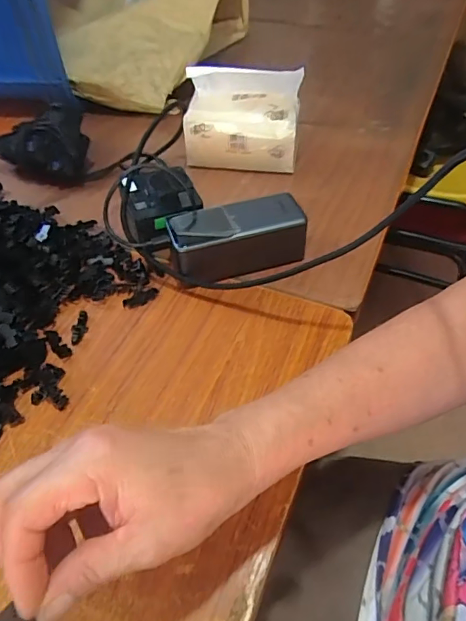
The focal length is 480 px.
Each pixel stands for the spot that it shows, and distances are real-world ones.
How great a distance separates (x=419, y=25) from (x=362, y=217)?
2.335ft

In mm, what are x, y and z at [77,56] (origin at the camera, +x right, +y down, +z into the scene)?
(-208, -342, 661)

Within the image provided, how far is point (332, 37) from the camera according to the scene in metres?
0.937

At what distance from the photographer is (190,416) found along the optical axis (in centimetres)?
37.6

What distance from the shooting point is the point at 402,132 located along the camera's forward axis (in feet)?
2.154

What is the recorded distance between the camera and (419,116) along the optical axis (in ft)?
2.272

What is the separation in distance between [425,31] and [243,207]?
0.792 m

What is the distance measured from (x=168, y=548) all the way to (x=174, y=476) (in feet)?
0.110

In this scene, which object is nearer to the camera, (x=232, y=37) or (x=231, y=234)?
(x=231, y=234)

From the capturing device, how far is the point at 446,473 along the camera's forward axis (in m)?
0.427

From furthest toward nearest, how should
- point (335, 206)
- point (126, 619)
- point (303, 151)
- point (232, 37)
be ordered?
1. point (232, 37)
2. point (303, 151)
3. point (335, 206)
4. point (126, 619)

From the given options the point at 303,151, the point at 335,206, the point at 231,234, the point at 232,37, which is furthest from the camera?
the point at 232,37

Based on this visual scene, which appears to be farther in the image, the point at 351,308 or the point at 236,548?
the point at 351,308

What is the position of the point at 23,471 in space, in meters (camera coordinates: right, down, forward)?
(-0.102, 0.079, 0.237)

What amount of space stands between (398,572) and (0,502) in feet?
0.980

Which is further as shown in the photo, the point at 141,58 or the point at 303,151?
the point at 141,58

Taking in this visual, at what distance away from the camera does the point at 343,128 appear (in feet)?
2.189

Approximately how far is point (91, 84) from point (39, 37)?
80 millimetres

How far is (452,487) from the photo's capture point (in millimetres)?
402

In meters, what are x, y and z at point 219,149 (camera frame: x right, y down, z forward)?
(-0.014, -0.192, 0.575)

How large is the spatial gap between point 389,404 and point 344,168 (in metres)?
0.395

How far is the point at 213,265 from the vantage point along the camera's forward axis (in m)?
0.452

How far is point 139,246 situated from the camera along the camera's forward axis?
1.492ft
